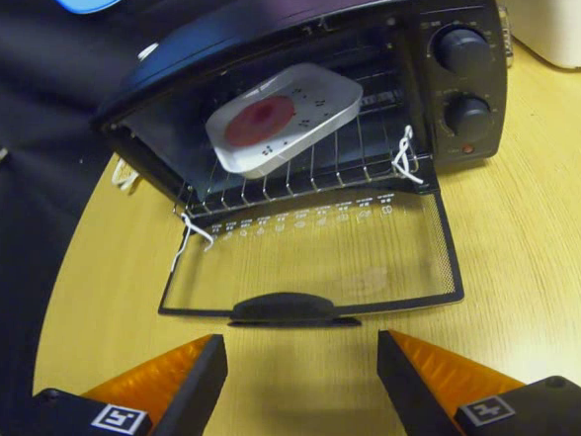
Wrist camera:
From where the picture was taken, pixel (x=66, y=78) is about 0.599 meters away.
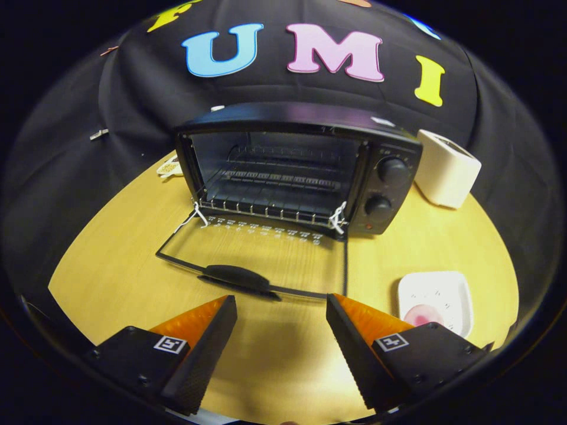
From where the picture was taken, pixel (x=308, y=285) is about 0.240 meters away.
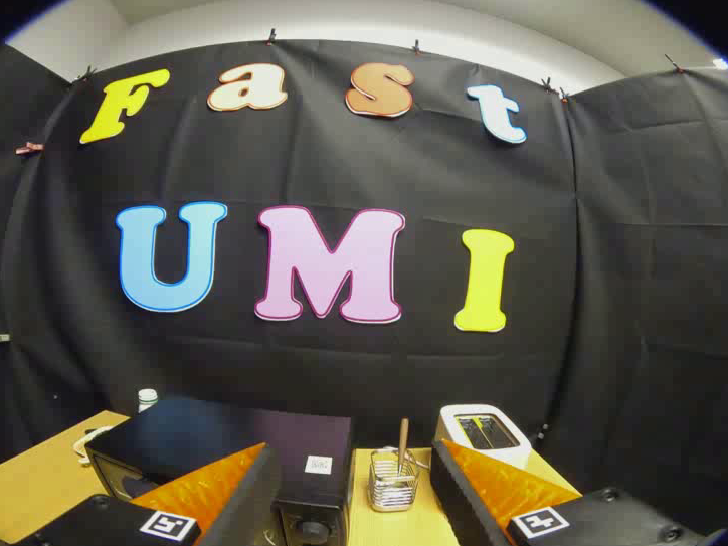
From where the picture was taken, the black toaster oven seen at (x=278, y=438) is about 0.369 meters away.
